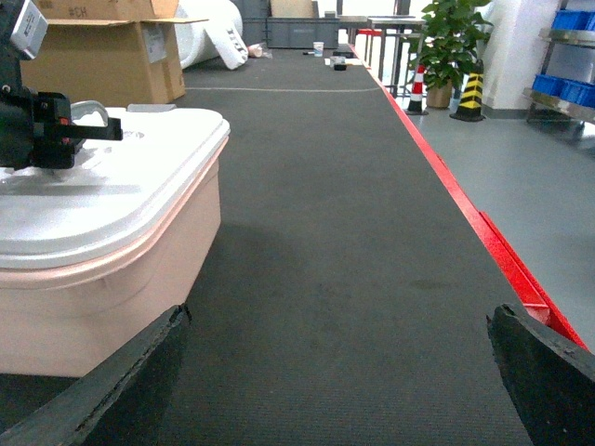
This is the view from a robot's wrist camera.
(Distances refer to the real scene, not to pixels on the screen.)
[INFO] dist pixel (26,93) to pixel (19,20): 4.8 cm
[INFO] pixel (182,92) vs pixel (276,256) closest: Pixel (276,256)
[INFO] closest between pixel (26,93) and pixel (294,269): Pixel (26,93)
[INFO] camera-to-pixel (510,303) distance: 42.1 cm
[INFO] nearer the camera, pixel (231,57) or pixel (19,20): Pixel (19,20)
